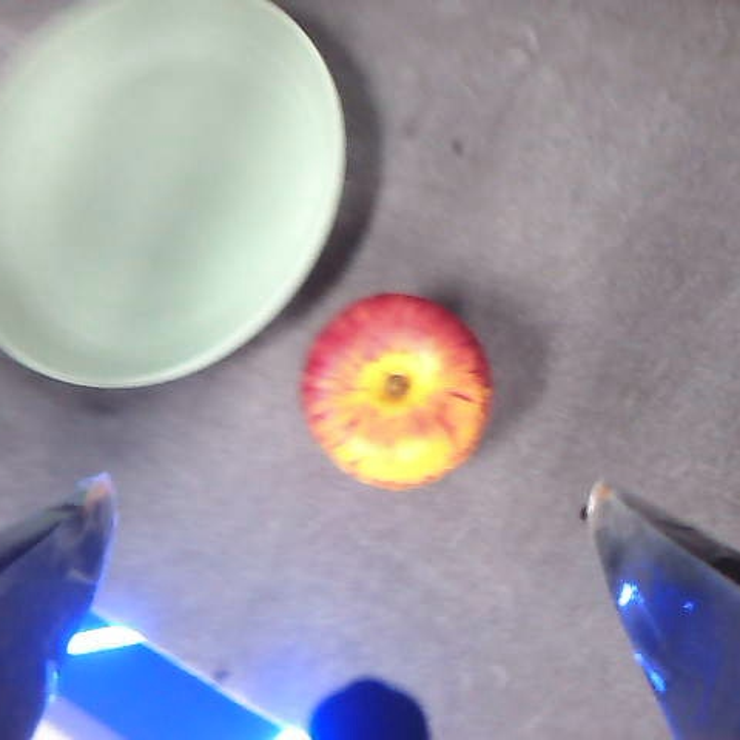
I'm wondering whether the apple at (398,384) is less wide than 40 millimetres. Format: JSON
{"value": false}
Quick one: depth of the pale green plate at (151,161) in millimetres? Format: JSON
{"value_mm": 349}
